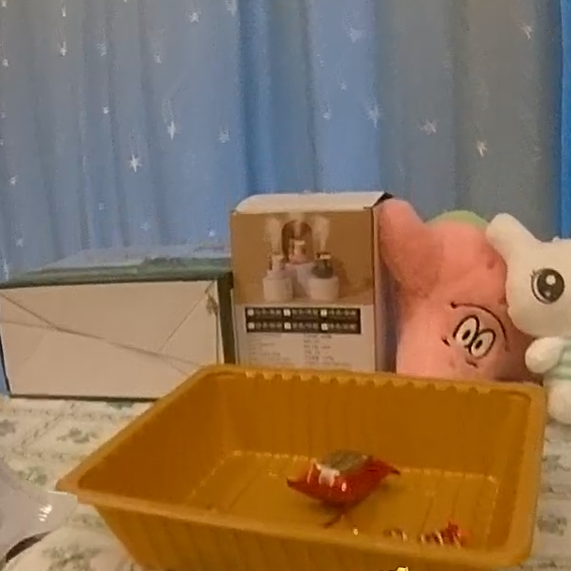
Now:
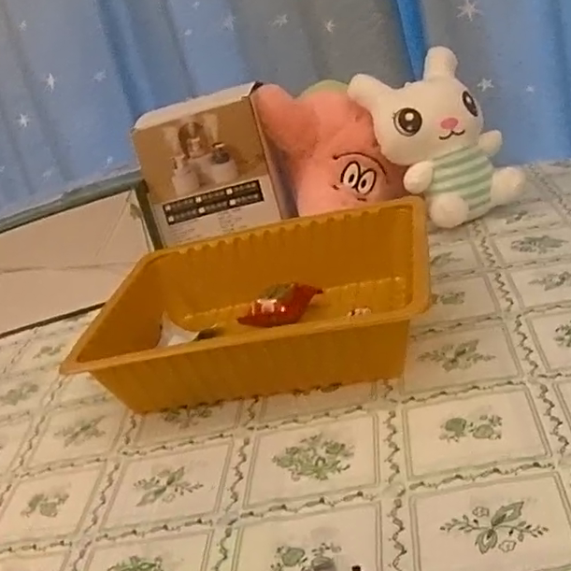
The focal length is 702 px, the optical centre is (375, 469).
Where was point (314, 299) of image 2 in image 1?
[386, 479]
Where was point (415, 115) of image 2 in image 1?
[557, 280]
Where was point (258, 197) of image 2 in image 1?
[355, 328]
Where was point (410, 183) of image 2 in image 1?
[533, 359]
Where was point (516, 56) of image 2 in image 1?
out of view
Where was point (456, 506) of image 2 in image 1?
out of view
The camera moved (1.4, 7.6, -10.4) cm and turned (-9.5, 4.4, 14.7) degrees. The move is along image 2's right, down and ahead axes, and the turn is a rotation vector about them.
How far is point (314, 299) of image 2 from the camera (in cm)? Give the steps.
In image 1: (386, 479)
Lens distortion: small
Without the rotation = (386, 479) rotated by (9.5, -4.4, -14.7) degrees = (320, 367)
Shift in y = 367 − 299 = 68 px
Pixels from centre = 367 − 469 = -102 px
Depth = (focal length × move down − pixels from centre × move ahead) / shift = (702 × 7.6 − (-102) × (-10.4)) / 68 = (5335.2 − 1060.8) / 68 = 4274.4 / 68 = 62.9 cm
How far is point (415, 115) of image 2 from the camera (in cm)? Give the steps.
In image 1: (557, 280)
Lens distortion: too large to triangulate
Depth by eye ≈ 63.7 cm
